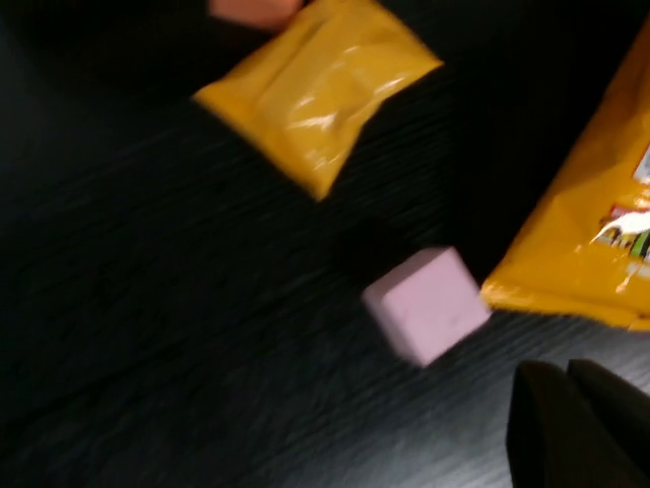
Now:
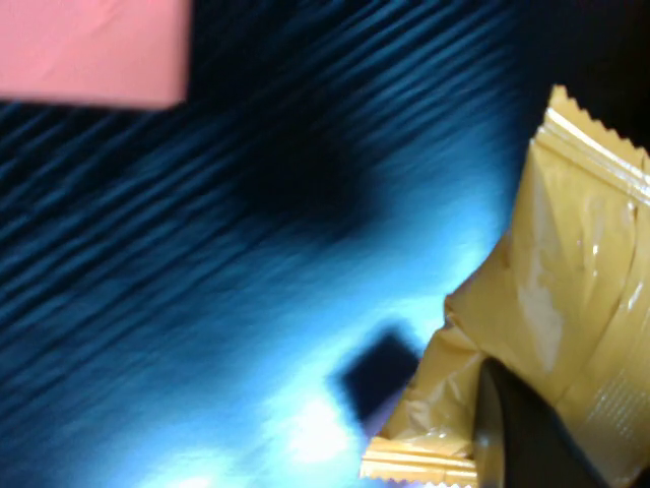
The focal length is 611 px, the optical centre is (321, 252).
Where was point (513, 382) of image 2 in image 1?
on the gripper
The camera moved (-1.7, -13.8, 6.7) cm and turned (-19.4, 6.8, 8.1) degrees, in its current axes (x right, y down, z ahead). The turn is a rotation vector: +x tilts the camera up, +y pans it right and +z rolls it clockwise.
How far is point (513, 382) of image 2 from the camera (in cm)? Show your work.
In image 1: it moves with the camera, so can't triangulate
Estimated depth ≈ 10.0 cm
